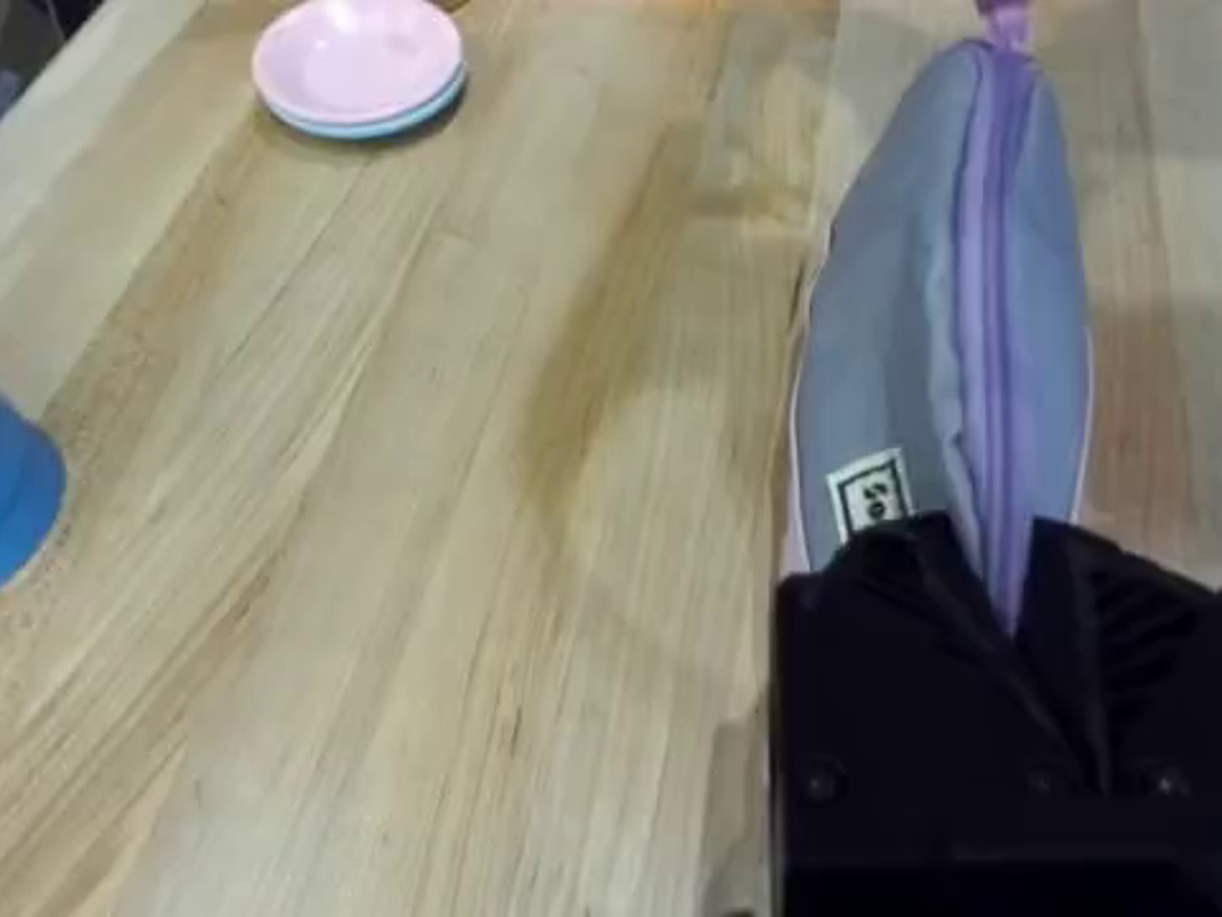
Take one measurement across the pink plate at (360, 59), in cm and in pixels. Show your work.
True size ≈ 7.8 cm
Edge pixels: (253, 62), (459, 62)
Apparent size = 459 - 253 = 206 px
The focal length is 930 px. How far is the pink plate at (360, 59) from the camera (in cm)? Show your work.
Depth = focal length * true size / apparent size = 930 * 7.8 / 206 = 35.2 cm
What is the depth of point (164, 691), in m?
0.249
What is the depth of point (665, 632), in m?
0.264
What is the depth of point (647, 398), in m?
0.306
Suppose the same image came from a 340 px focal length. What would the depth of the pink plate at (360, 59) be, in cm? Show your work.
Depth = focal length * true size / apparent size = 340 * 7.8 / 206 = 12.9 cm
